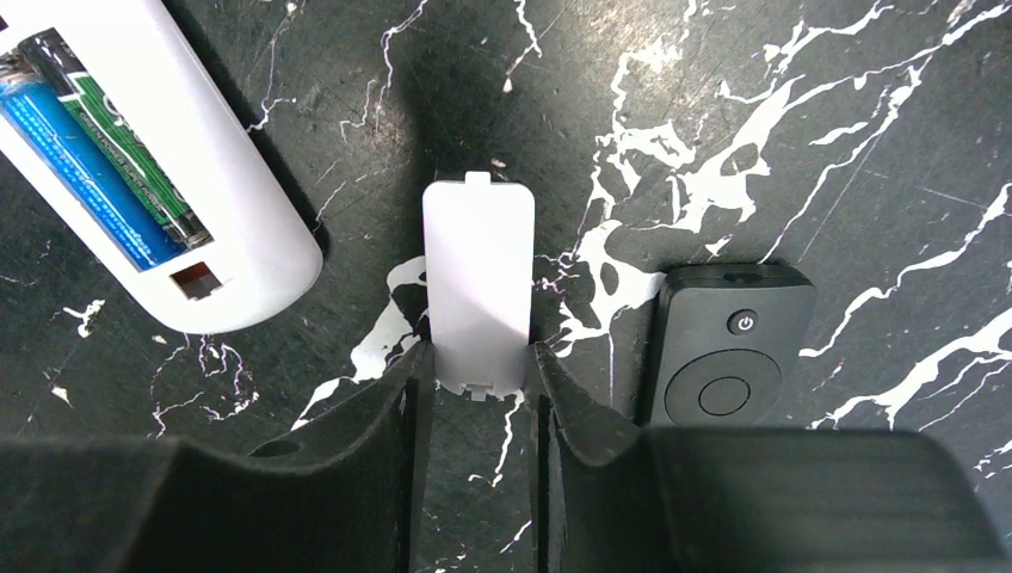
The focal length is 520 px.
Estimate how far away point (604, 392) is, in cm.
16.0
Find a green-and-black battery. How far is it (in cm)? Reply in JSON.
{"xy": [119, 131], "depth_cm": 10.1}
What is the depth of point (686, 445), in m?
0.034
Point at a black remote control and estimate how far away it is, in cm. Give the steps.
Location: (728, 347)
Endpoints: (653, 332), (796, 360)
Apparent size = √((796 − 653)² + (360 − 332)²) = 146 px
True size ≈ 4.0 cm
Depth = focal length × true size / apparent size = 520 × 4.0 / 146 = 14.2 cm
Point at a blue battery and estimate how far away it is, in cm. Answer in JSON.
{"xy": [84, 167], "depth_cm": 10.4}
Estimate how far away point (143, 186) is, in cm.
10.6
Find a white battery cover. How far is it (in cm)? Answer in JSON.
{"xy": [479, 275], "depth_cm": 13.3}
